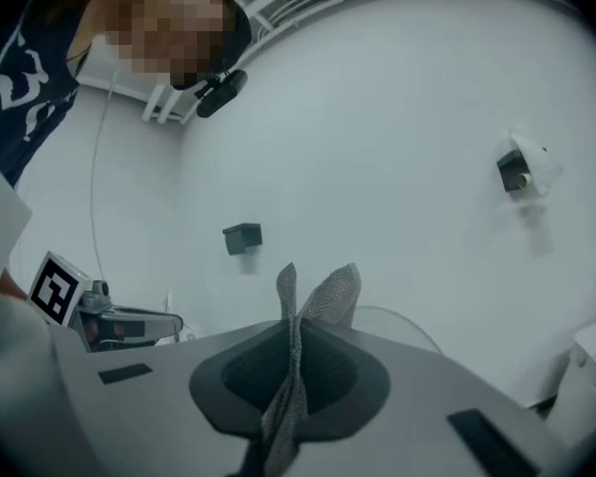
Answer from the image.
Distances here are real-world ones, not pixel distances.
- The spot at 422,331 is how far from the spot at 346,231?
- 446 mm.
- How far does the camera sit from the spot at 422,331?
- 427 mm.
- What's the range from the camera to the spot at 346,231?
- 593 mm.
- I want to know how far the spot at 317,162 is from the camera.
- 660 mm.
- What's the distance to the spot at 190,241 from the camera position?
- 1255 mm.
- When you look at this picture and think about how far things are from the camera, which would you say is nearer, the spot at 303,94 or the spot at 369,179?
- The spot at 369,179.
